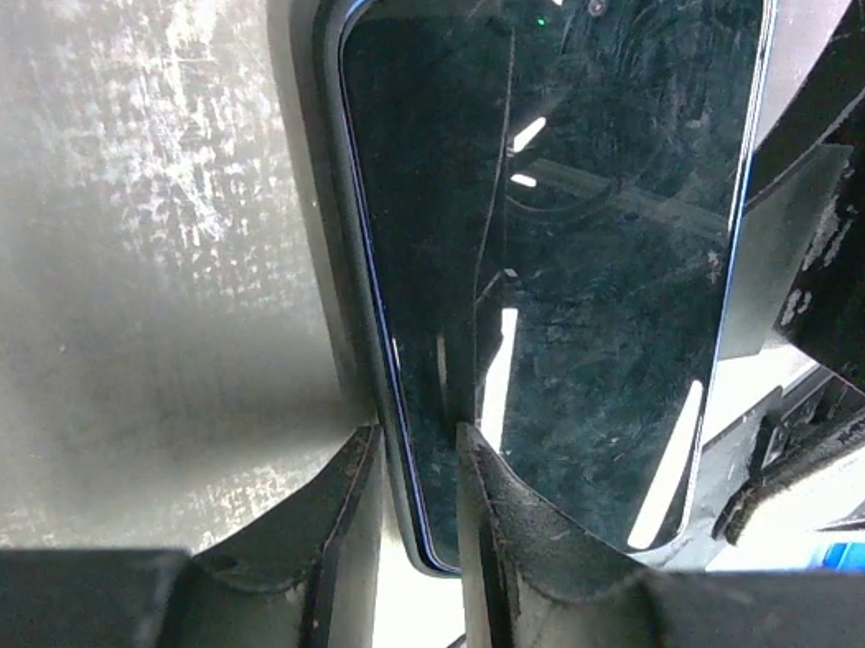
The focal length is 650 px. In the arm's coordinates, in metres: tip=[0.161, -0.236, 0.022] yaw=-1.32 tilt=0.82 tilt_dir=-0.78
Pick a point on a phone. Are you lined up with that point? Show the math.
Phone: pixel (542, 126)
Going straight down, the gripper lands at: (411, 437)
Gap right in the image ≈ 0.028 m
Gap up in the image ≈ 0.067 m
Image right, in the arm's axes = (cos(yaw), sin(yaw)) = (cos(-1.32), sin(-1.32)) = (0.248, -0.969)
Image up, in the arm's axes = (-sin(yaw), cos(yaw)) = (0.969, 0.248)
Move = gap right * image right + gap up * image up = 0.028 * (0.248, -0.969) + 0.067 * (0.969, 0.248) = (0.072, -0.011) m
Target = tip + move = (0.161, -0.236) + (0.072, -0.011) = (0.233, -0.247) m
Length of the move = sqrt(0.072^2 + (-0.011)^2) = 0.073 m
Lined up (within 0.02 m)? 0.073 >= 0.02, so no
